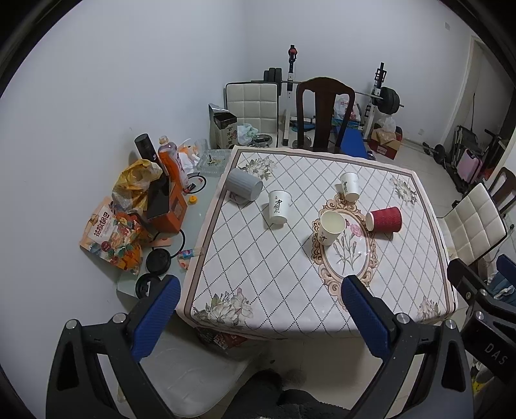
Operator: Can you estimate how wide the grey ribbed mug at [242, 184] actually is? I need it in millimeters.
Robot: 77 millimeters
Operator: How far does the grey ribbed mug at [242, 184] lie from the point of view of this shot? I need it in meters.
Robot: 0.624 meters
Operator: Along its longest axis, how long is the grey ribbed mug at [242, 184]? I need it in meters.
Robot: 0.123 meters
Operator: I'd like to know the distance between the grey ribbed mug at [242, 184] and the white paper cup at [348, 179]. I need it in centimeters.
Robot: 36.9 centimeters
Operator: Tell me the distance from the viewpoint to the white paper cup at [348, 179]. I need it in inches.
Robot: 25.3 inches
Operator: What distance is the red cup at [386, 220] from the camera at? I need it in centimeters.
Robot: 53.1 centimeters
